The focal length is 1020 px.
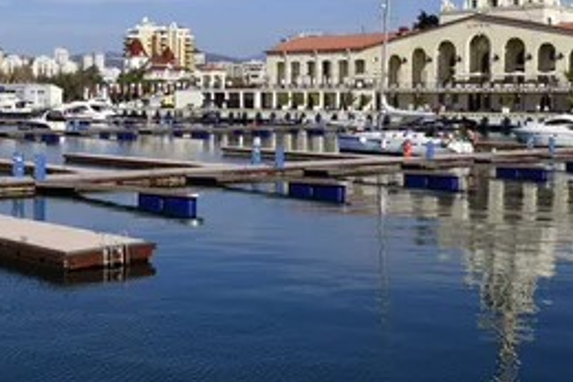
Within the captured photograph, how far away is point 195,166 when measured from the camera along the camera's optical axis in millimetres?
51171

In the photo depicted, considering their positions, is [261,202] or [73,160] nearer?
[261,202]

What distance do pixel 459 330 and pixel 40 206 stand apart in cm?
2383

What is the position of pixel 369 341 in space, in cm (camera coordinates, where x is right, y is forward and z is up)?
(151, 1935, -276)

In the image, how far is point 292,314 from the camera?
842 inches

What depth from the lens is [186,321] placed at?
67.1 feet

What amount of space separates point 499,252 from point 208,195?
17.6 m

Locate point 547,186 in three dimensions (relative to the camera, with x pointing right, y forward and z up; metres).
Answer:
(12.81, 51.46, 0.26)

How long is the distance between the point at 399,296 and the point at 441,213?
16.6 m

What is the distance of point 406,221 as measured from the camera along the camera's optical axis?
36.7 metres

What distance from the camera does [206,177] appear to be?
48593 mm

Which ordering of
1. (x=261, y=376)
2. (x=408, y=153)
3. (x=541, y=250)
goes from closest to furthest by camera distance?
(x=261, y=376) → (x=541, y=250) → (x=408, y=153)

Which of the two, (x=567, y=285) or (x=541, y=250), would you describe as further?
(x=541, y=250)

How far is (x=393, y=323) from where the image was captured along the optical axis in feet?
68.3

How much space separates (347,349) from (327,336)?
1.00 metres

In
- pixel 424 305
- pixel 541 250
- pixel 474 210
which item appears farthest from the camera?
pixel 474 210

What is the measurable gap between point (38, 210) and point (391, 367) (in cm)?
2398

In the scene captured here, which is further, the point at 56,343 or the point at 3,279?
the point at 3,279

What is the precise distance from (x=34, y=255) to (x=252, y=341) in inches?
339

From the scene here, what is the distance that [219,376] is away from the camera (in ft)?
55.0

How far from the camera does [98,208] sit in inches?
1566

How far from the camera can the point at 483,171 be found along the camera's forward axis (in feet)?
191

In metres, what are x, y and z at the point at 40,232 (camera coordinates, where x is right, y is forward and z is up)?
(-6.60, 27.29, -1.13)
